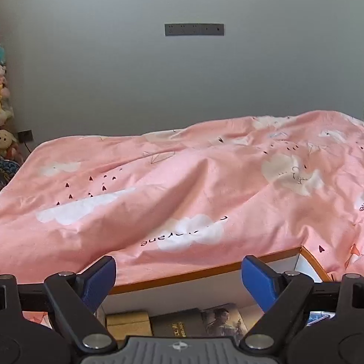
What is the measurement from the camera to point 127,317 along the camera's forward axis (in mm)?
317

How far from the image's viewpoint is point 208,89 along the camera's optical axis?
188.2cm

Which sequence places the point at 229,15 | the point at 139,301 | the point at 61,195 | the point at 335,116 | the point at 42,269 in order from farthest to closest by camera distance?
the point at 229,15, the point at 335,116, the point at 61,195, the point at 42,269, the point at 139,301

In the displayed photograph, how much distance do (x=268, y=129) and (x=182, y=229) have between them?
695 millimetres

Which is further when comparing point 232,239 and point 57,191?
point 57,191

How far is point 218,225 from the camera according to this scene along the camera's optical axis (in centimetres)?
47.4

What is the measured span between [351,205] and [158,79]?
1.56 meters

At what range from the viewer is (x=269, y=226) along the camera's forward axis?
0.47 meters

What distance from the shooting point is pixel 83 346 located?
0.180 feet

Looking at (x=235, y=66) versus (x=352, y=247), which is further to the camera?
(x=235, y=66)

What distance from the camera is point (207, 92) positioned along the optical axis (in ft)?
6.22

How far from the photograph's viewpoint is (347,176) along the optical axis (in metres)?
0.71

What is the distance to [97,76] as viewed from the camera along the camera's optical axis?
1747 millimetres

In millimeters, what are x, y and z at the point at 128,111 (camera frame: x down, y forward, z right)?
(-505, 1893, -378)

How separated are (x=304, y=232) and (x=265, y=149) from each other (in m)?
0.28

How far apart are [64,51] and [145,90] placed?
647mm

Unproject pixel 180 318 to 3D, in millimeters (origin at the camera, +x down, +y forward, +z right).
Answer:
(184, 341, -2)

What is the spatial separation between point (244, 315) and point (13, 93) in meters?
2.06

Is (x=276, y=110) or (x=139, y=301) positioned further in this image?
(x=276, y=110)

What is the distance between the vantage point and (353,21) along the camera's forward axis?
1.69 meters

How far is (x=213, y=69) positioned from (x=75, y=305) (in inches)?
76.93

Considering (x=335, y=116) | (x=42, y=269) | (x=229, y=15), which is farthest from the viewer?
(x=229, y=15)

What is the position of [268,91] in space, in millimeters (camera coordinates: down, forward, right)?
(-689, 1925, 651)
